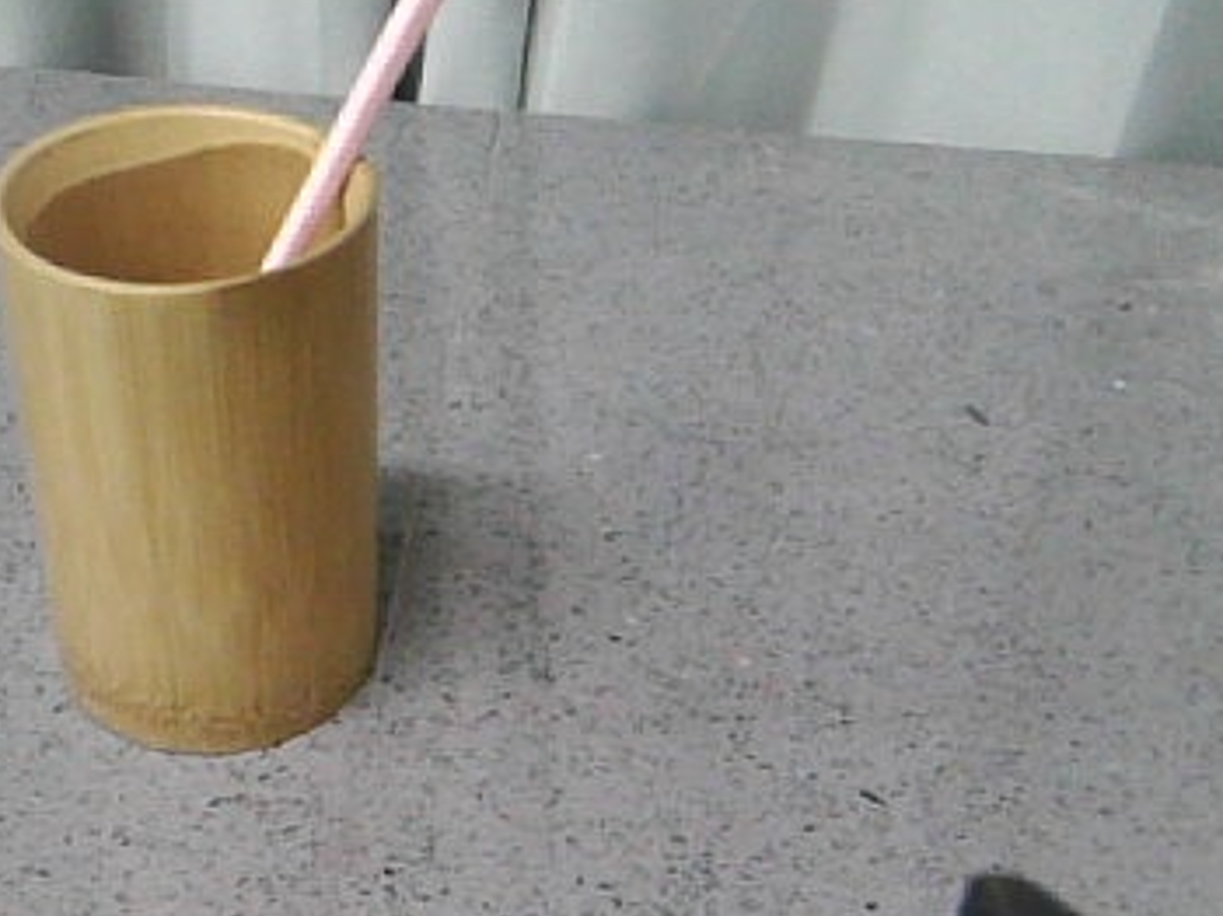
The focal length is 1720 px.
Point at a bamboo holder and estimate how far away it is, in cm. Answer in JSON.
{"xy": [190, 386], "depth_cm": 33.9}
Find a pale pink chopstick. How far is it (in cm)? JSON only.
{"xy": [400, 26], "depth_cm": 35.9}
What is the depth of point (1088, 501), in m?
0.506
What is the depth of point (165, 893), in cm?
37.8
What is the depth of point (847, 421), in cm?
53.4
